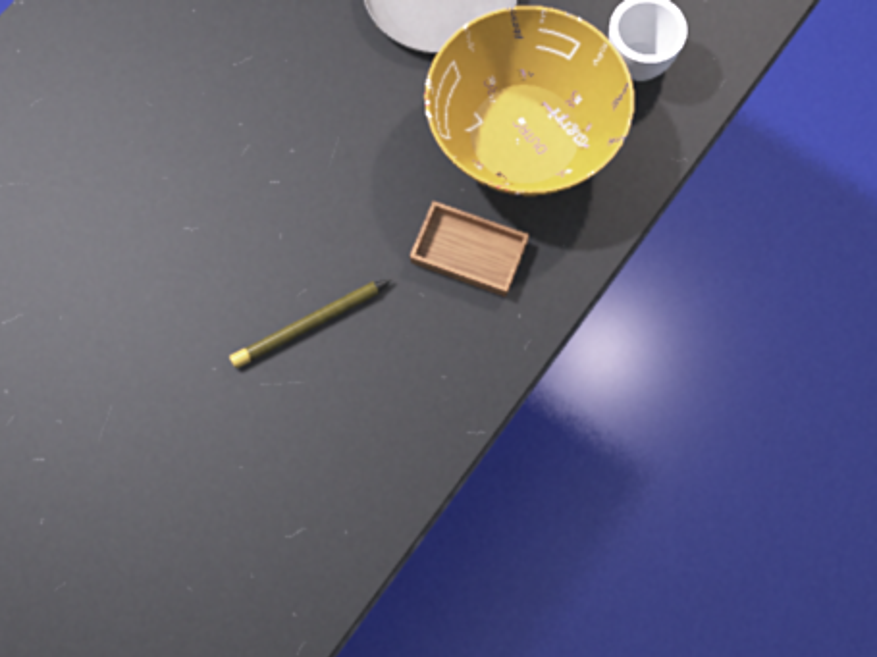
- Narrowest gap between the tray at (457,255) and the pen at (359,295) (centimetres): 2.1 cm
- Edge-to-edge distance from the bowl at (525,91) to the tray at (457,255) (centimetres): 2.7 cm
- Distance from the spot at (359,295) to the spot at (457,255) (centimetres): 8.6 cm
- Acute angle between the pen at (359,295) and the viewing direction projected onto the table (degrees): 63 deg
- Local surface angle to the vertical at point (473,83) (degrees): 36 deg
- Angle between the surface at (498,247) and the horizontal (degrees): 0 deg
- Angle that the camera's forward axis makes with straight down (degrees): 18 deg
